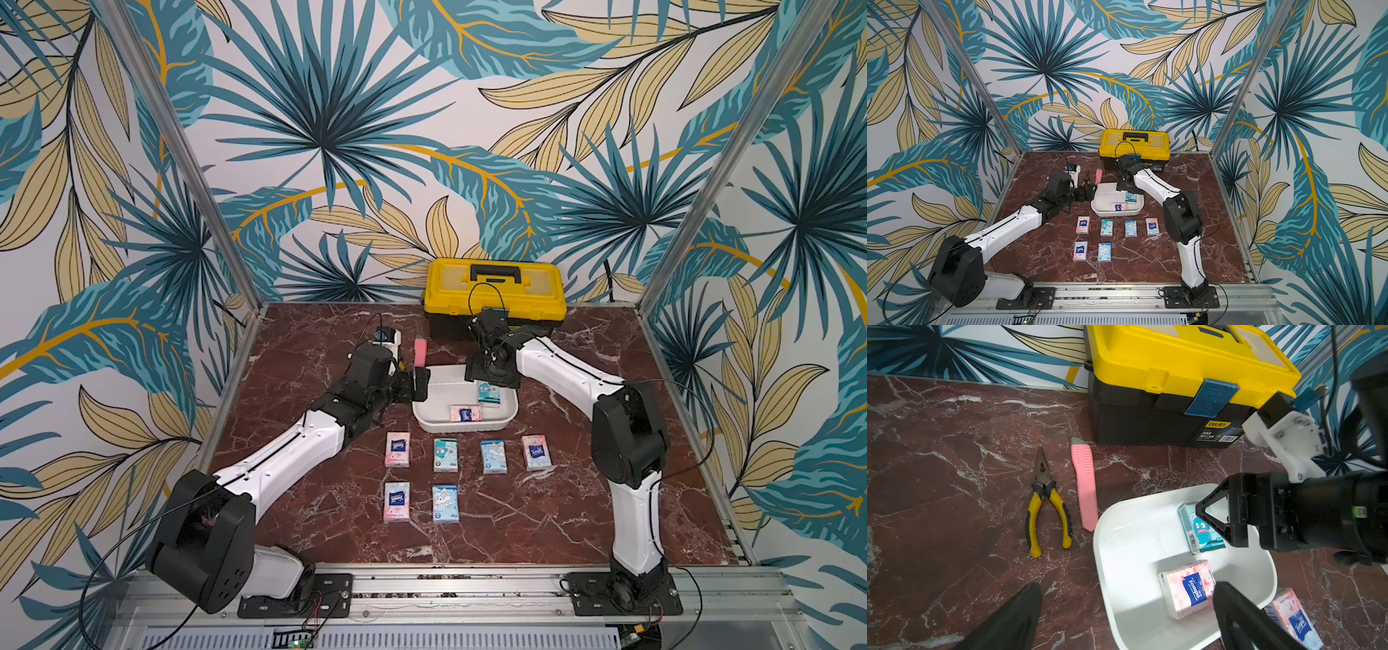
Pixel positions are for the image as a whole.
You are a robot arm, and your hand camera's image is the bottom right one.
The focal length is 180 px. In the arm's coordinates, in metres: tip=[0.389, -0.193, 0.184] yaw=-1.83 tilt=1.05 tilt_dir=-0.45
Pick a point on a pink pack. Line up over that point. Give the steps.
Pink pack: at (1187, 587)
Spot straight below the gripper: (1085, 598)
Error right in the image: about 0.129 m
Error up in the image: about 0.012 m
Image right, in the arm's axes = (cos(yaw), sin(yaw)) = (cos(-1.83), sin(-1.83)) = (-0.256, -0.967)
Image up, in the arm's axes = (-sin(yaw), cos(yaw)) = (0.967, -0.256)
Move = error right * image right + error up * image up = 0.129 * (-0.256, -0.967) + 0.012 * (0.967, -0.256) = (-0.021, -0.128) m
Goal = tip + move = (0.389, -0.193) + (-0.021, -0.128) = (0.368, -0.321) m
Distance to move = sqrt((-0.021)^2 + (-0.128)^2) = 0.130 m
Already lined up (within 0.02 m)? 0.130 >= 0.02, so no
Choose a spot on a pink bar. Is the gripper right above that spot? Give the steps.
Pink bar: at (1085, 482)
Spot straight below the gripper: (1085, 598)
Error right in the image: about -0.019 m
Error up in the image: about 0.151 m
Image right, in the arm's axes = (cos(yaw), sin(yaw)) = (cos(-1.83), sin(-1.83)) = (-0.256, -0.967)
Image up, in the arm's axes = (-sin(yaw), cos(yaw)) = (0.967, -0.256)
Move = error right * image right + error up * image up = -0.019 * (-0.256, -0.967) + 0.151 * (0.967, -0.256) = (0.151, -0.020) m
Goal = tip + move = (0.389, -0.193) + (0.151, -0.020) = (0.540, -0.213) m
Distance to move = sqrt(0.151^2 + (-0.020)^2) = 0.152 m
Lined up (within 0.02 m)? 0.152 >= 0.02, so no
